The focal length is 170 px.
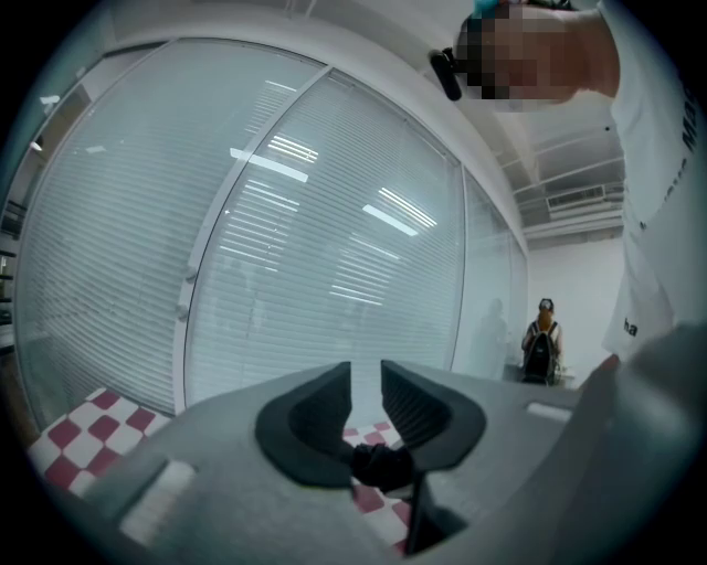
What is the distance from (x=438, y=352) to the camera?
760 millimetres

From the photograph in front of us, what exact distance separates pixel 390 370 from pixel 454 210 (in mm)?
1158

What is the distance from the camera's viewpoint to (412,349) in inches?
26.47

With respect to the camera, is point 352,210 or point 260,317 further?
point 352,210

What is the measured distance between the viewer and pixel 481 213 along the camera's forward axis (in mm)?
1168

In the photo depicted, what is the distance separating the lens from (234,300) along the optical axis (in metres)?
0.385

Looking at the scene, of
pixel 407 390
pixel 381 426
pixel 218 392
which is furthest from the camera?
pixel 381 426

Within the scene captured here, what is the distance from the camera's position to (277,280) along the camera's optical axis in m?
0.444

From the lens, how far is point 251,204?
0.412 m

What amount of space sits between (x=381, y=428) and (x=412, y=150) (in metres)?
1.379

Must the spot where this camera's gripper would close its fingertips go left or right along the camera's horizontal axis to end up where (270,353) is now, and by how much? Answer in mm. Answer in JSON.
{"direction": "left", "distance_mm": 250}

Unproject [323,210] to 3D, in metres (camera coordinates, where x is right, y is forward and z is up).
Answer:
(-0.108, 0.519, 0.236)

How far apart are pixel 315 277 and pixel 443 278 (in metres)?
0.656

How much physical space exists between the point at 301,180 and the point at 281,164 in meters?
0.087

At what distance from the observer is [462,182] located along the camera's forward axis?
1037 mm

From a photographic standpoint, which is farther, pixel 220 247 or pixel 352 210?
pixel 352 210

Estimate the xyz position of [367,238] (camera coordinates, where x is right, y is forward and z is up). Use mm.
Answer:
(41, 595, 157)

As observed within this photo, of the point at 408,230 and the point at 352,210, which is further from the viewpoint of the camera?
the point at 408,230

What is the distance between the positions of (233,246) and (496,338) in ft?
6.279

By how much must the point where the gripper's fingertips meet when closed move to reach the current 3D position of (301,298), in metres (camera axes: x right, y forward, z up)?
(-0.169, 0.363, 0.004)

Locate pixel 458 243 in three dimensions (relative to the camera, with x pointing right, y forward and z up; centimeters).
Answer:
(63.2, 91.6, 23.6)

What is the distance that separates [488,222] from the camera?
1.249m

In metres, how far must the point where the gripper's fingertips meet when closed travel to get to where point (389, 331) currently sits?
0.538

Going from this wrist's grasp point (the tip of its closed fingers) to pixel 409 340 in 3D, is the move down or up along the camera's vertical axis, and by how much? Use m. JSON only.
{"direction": "down", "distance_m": 0.196}

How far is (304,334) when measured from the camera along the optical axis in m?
0.469

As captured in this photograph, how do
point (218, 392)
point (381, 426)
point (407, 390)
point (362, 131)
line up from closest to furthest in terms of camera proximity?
1. point (407, 390)
2. point (218, 392)
3. point (381, 426)
4. point (362, 131)

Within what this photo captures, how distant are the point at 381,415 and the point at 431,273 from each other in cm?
67.3
